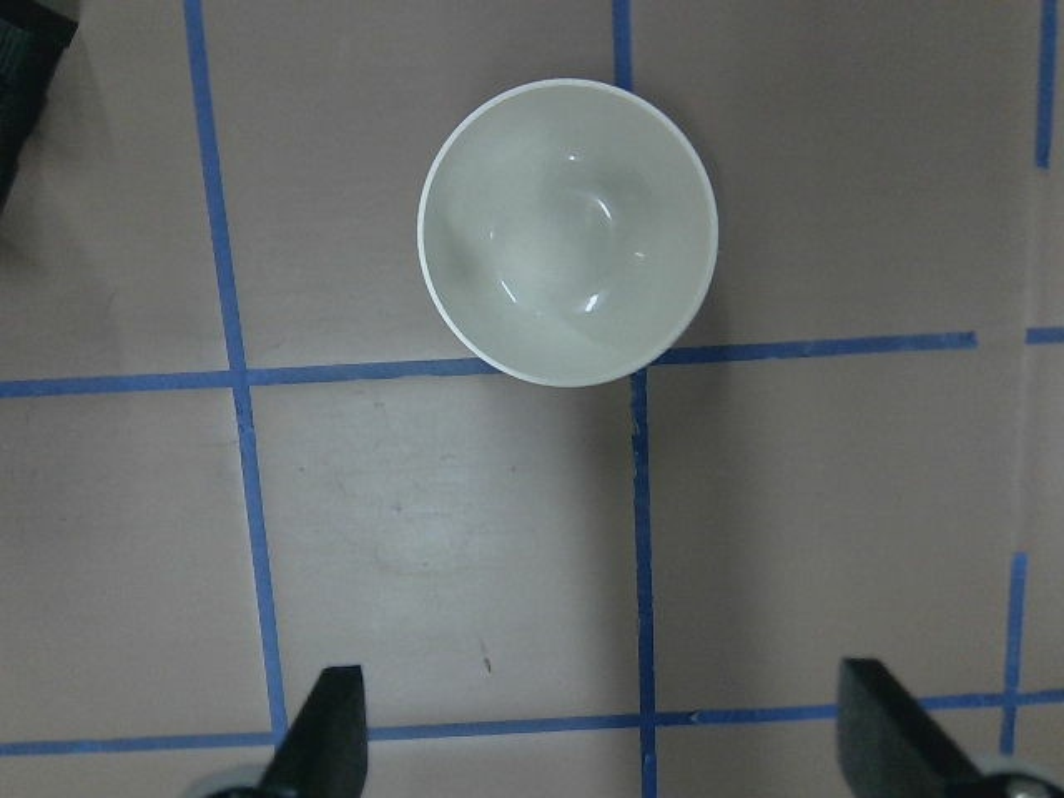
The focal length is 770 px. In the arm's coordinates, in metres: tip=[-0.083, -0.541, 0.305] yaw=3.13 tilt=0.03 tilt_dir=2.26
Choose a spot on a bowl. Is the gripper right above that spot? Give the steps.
Bowl: at (567, 215)
Spot straight below the gripper: (550, 425)
Offset right in the image ≈ 0.014 m
Offset up in the image ≈ 0.126 m
Image right, in the arm's axes = (cos(yaw), sin(yaw)) = (cos(3.13), sin(3.13)) = (-1.000, 0.012)
Image up, in the arm's axes = (-sin(yaw), cos(yaw)) = (-0.012, -1.000)
Move = offset right · image right + offset up · image up = 0.014 · (-1.000, 0.012) + 0.126 · (-0.012, -1.000) = (-0.016, -0.126) m
Goal = tip + move = (-0.083, -0.541) + (-0.016, -0.126) = (-0.099, -0.667) m
Distance to move = √((-0.016)² + (-0.126)²) = 0.127 m
Lined up (within 0.02 m)? 0.127 ≥ 0.02, so no
